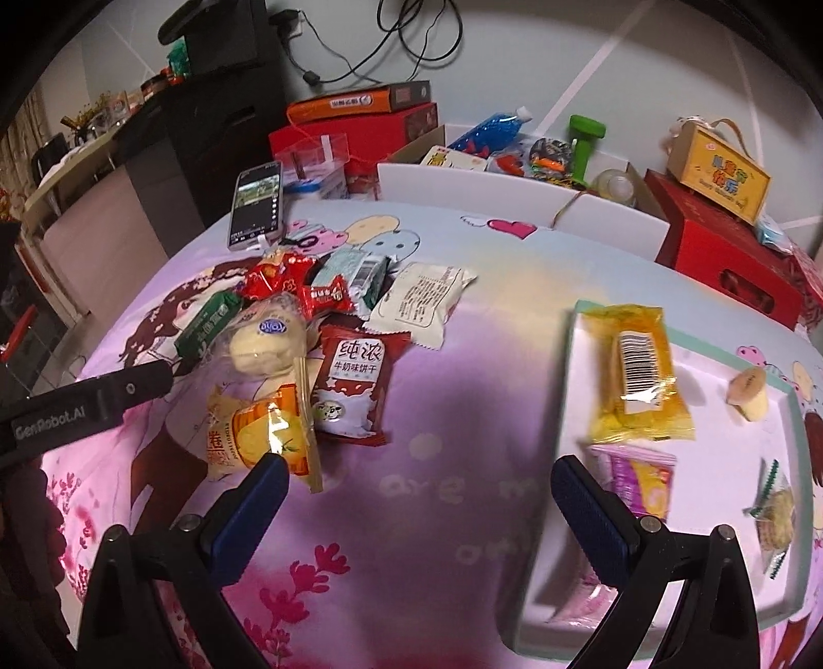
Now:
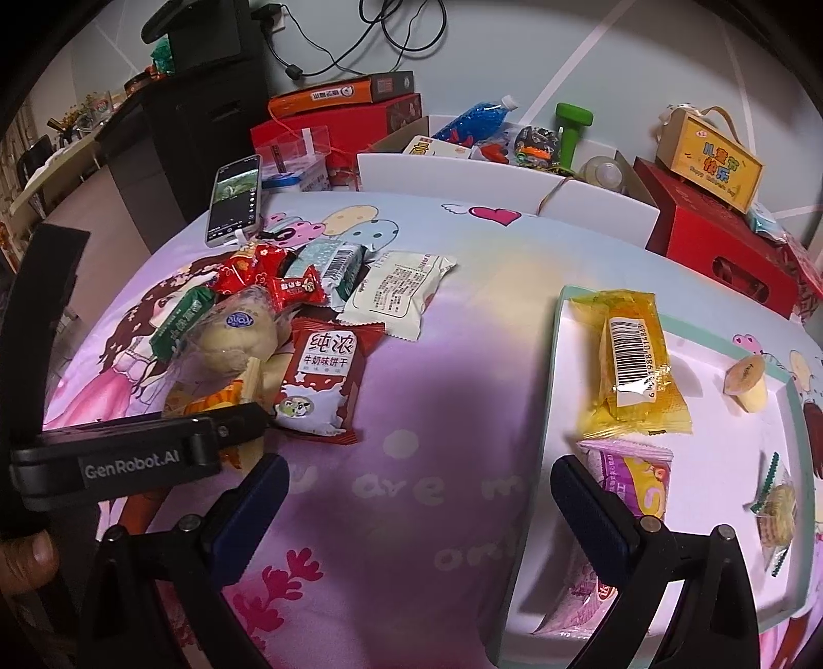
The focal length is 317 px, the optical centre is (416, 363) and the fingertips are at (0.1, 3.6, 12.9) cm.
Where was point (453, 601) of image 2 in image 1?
[472, 593]
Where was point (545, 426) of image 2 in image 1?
[560, 432]
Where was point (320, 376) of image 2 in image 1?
[351, 382]
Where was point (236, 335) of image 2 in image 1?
[269, 340]
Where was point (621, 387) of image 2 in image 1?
[629, 396]
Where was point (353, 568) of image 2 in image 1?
[376, 562]
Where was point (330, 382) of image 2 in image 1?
[360, 387]
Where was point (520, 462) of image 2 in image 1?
[535, 464]
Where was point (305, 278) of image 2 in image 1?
[333, 287]
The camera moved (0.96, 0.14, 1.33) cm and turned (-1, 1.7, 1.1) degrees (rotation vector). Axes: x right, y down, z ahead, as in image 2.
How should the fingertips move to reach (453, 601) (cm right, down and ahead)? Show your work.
In image 1: (472, 593)
Lens distortion: too large to triangulate
Depth by eye ≈ 12.4 cm
Right of the camera ≈ 1.8 cm
Down from the camera ≈ 11.8 cm
Offset = (right, down, depth) - fingertips = (1.8, 11.8, 12.4) - (0.1, 3.6, 12.9) = (1.7, 8.2, -0.5) cm
Would closing now pinch that exact spot? no
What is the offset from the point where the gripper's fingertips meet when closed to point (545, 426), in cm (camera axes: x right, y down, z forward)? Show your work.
In image 1: (560, 432)
Lens distortion: small
With the camera's turn undone = (560, 432) rotated by (1, -1.7, -1.1) degrees = (550, 423)
Disparity in x = 550 - 545 = 5 px, too small to triangulate
Depth by eye ≈ 16.5 cm
Right of the camera ≈ 7.2 cm
Down from the camera ≈ 3.6 cm
Offset = (right, down, depth) - fingertips = (7.2, 3.6, 16.5) - (0.1, 3.6, 12.9) = (7.1, 0.0, 3.6) cm
Would closing now pinch that exact spot? no
